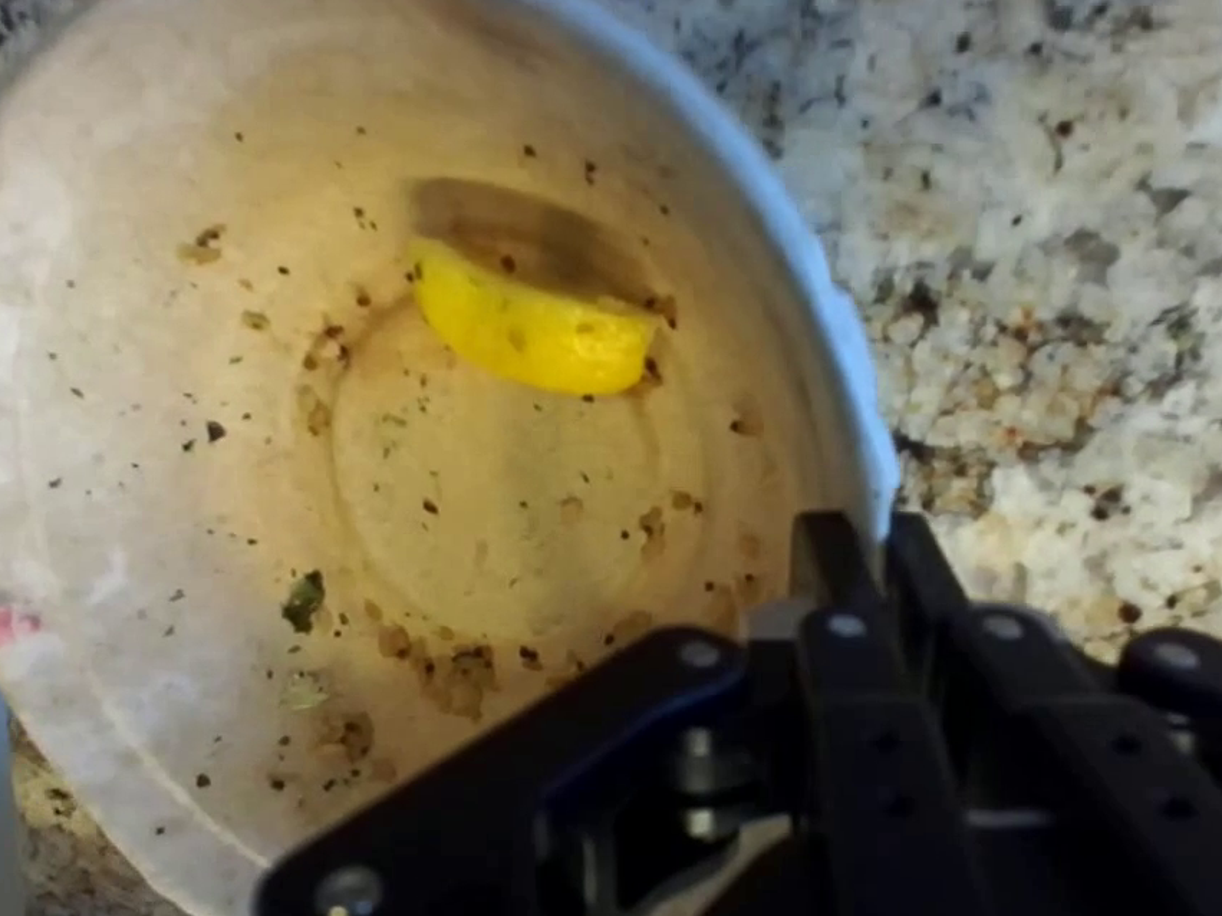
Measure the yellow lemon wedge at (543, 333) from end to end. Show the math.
Actual size ≈ 5.2 cm
Opposite edges: (413, 289), (645, 368)
Size in pixels = √((645 − 413)² + (368 − 289)²) = 245 px
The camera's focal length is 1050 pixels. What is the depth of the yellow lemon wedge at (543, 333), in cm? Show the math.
Depth = focal length × actual size ÷ size in pixels = 1050 × 5.2 ÷ 245 = 22.3 cm
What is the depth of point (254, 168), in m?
0.208
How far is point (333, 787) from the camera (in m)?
0.247
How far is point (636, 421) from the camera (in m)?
0.230
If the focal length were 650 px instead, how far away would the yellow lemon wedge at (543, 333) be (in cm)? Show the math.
Depth = focal length × actual size ÷ size in pixels = 650 × 5.2 ÷ 245 = 13.8 cm
